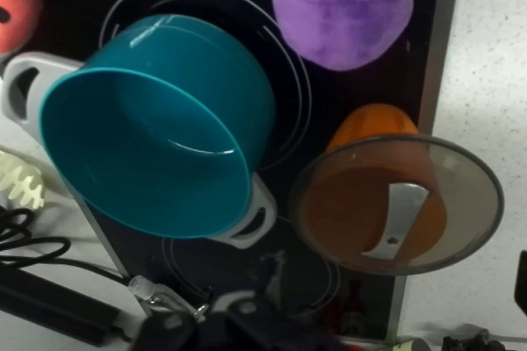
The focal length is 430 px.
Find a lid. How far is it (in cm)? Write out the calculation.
Pixel: (397, 201)
Edge pixels: (290, 204), (503, 204)
Apparent size = 503 − 290 = 213 px
Real size ≈ 11.0 cm
Distance = focal length × real size ÷ apparent size = 430 × 11.0 ÷ 213 = 22.2 cm
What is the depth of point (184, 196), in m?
0.28
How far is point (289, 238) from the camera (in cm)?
38.3
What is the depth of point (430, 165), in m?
0.20
